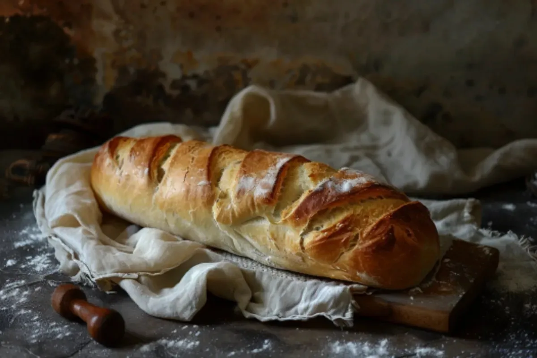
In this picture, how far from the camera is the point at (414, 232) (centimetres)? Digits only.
75.9
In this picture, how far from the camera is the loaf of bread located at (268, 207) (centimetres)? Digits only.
80.1
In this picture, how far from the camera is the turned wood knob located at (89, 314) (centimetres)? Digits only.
72.6
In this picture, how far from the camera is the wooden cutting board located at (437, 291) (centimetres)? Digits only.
74.5
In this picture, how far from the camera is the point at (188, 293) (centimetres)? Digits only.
76.1
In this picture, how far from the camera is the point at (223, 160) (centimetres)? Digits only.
87.9
